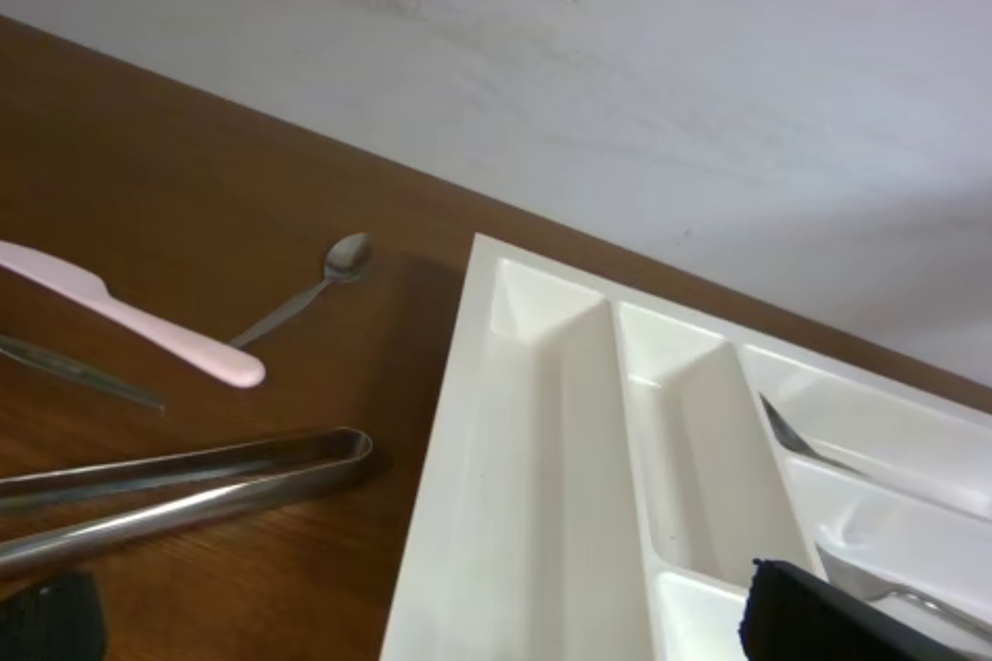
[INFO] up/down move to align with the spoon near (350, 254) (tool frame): Down 6.6 cm
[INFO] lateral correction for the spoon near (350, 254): Left 5.4 cm
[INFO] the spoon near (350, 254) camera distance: 46.2 cm
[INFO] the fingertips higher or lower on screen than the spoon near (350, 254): Lower
